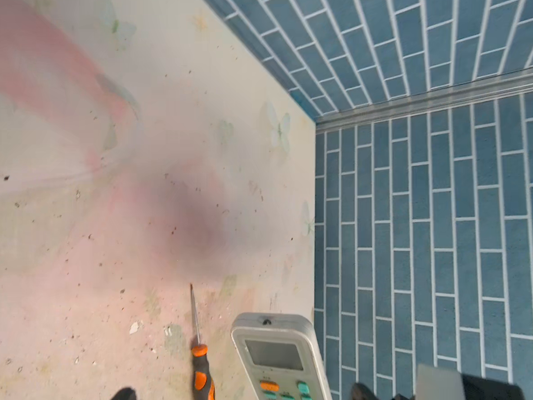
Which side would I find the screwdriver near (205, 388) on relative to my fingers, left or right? Left, judging by the image.
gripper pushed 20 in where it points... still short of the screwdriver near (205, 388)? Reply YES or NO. NO
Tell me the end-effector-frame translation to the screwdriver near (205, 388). The gripper should go 1.6 in left, 9.7 in down and 7.4 in forward.
